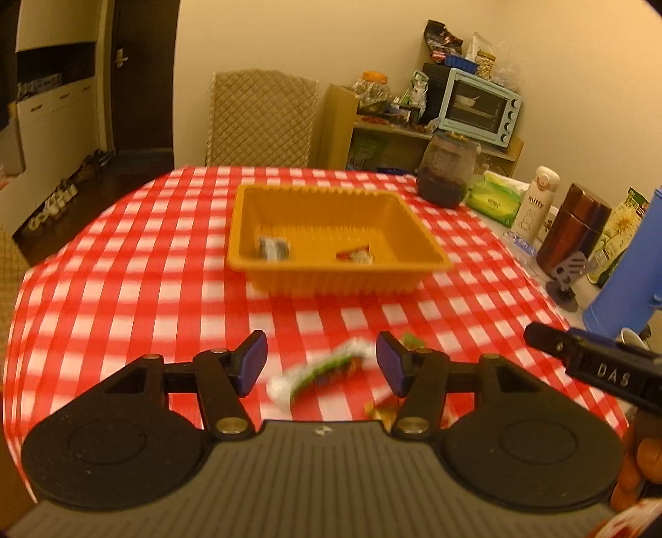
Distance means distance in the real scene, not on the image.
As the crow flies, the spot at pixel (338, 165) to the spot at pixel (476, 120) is 73.4 cm.
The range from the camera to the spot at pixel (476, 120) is 124.6 cm.
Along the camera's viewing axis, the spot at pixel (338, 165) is 124.4 cm out.
